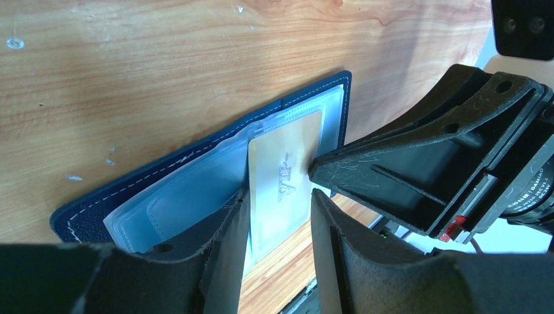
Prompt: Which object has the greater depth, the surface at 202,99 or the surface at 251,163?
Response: The surface at 251,163 is deeper.

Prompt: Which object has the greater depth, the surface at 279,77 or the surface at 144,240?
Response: The surface at 279,77 is deeper.

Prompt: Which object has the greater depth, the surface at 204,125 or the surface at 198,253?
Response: The surface at 204,125 is deeper.

